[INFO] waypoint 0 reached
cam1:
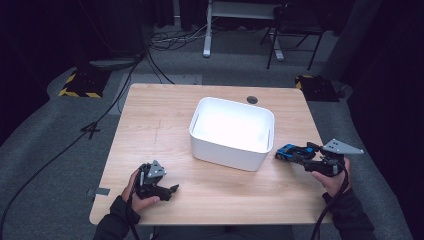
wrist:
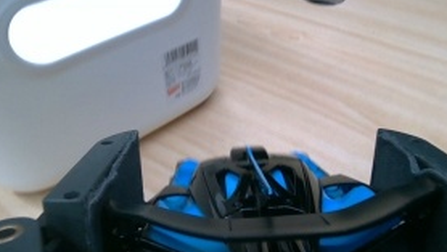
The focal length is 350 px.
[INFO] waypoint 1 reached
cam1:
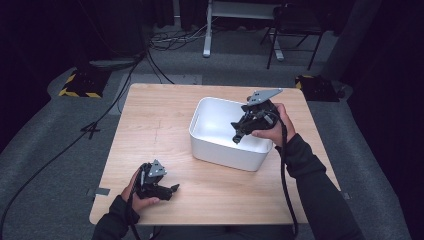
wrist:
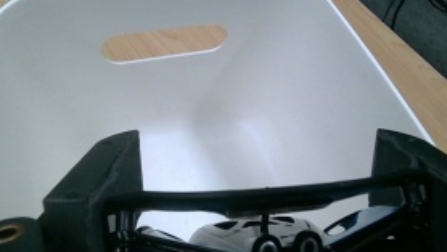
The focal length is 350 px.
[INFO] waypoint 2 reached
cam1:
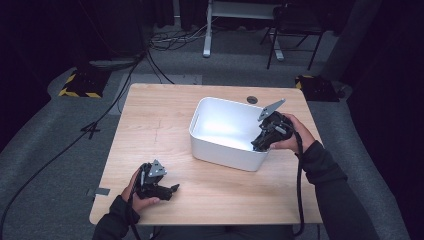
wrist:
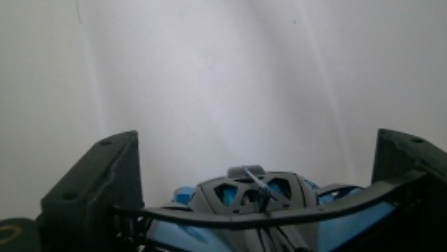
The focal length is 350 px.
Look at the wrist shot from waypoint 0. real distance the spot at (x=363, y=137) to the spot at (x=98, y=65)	17 cm
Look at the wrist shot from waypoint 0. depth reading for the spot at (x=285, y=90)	27 cm
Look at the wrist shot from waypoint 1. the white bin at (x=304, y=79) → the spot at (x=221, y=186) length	11 cm
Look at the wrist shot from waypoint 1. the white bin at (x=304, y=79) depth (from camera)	23 cm
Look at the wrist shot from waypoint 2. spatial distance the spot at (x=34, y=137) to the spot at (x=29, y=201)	4 cm
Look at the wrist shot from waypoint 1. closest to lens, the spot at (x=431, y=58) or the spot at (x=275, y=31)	the spot at (x=275, y=31)
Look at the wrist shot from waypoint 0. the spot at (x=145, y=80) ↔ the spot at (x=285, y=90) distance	12 cm
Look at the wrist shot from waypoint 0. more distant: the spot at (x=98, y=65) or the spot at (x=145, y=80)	the spot at (x=145, y=80)
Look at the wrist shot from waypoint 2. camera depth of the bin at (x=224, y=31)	24 cm
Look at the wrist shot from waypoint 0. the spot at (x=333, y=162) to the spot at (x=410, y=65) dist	14 cm
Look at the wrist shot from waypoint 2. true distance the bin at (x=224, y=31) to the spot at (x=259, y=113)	6 cm
